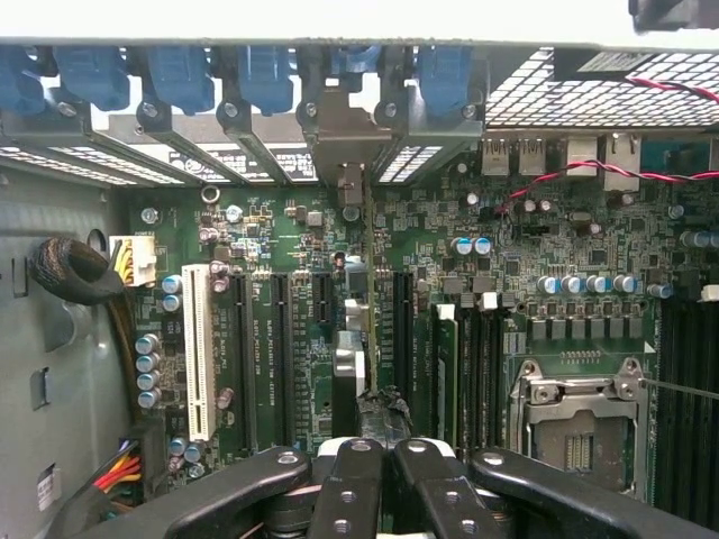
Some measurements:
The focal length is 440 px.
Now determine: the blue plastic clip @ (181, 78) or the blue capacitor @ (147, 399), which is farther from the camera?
the blue capacitor
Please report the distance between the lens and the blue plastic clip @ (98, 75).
99 millimetres
